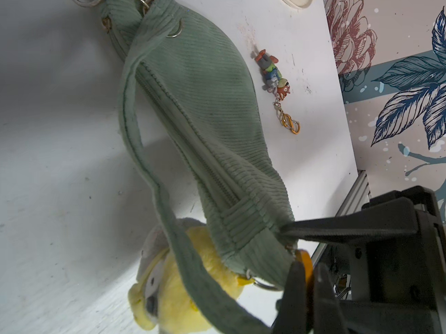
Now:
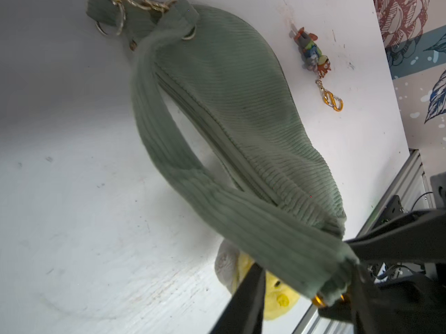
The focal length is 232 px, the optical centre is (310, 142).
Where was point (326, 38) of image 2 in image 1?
[286, 62]
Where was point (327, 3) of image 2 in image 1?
[287, 28]
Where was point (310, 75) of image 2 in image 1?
[269, 97]
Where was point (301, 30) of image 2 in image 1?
[262, 52]
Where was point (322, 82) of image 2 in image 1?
[281, 105]
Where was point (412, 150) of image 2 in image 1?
[360, 171]
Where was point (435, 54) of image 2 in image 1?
[381, 85]
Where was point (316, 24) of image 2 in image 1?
[277, 48]
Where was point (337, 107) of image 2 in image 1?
[294, 130]
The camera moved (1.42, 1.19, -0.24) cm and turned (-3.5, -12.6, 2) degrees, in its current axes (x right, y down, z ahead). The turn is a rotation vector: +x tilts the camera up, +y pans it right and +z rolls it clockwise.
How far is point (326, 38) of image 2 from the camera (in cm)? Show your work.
Same point in image 1: (286, 62)
Lens distortion: small, but non-square pixels can throw off triangulation
Depth ≈ 42.3 cm
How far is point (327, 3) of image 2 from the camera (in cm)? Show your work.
Same point in image 1: (287, 28)
Lens distortion: small, but non-square pixels can throw off triangulation
Depth ≈ 43.4 cm
